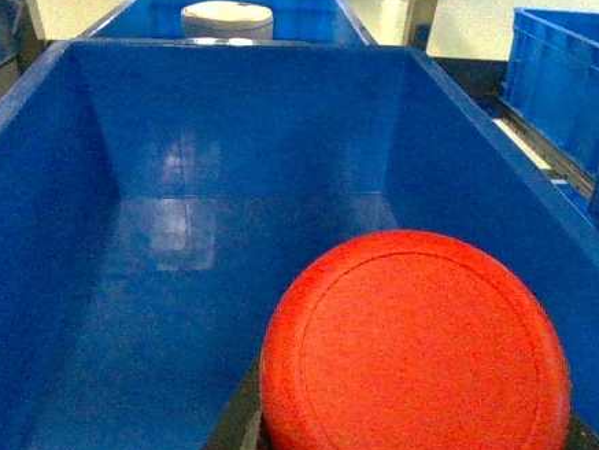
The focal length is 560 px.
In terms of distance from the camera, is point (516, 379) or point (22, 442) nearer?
point (516, 379)

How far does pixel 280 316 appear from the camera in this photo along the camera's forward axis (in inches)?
2.79

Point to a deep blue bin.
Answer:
[85,150]

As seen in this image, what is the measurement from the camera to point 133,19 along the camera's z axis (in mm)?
789

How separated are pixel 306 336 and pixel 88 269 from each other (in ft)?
1.576

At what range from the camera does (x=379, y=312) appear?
6.8cm

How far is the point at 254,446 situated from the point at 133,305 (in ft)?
1.430

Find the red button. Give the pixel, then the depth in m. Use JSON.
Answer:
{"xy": [416, 376], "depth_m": 0.064}

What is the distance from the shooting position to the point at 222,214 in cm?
59.5

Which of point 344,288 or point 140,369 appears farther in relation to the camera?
point 140,369

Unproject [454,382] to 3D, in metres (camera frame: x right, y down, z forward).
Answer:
(0.018, 0.018, 0.063)

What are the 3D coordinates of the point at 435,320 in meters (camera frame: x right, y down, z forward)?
(0.016, 0.012, 0.067)

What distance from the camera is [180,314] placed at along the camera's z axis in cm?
47.1

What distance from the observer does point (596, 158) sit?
2.388 ft

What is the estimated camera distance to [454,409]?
0.204 ft

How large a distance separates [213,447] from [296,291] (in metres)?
0.021

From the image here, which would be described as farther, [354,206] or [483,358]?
[354,206]

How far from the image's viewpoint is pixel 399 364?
0.213 feet
